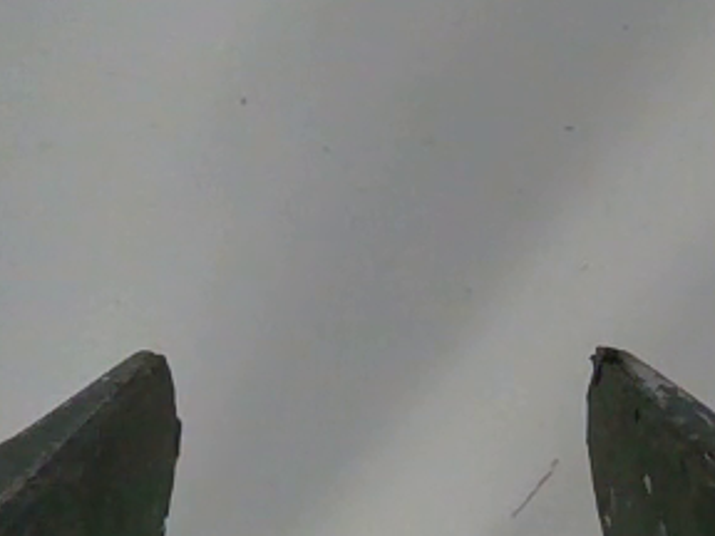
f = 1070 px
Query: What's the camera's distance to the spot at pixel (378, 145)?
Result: Roughly 33.8 cm from the viewpoint.
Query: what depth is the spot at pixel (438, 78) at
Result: Roughly 33.7 cm.
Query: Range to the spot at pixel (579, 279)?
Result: It's 35.9 cm away.
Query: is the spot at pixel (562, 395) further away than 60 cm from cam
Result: No.
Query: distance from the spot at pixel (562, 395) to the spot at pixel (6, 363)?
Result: Close to 18.3 cm.
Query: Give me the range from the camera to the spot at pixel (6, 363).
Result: It's roughly 33.4 cm from the lens.
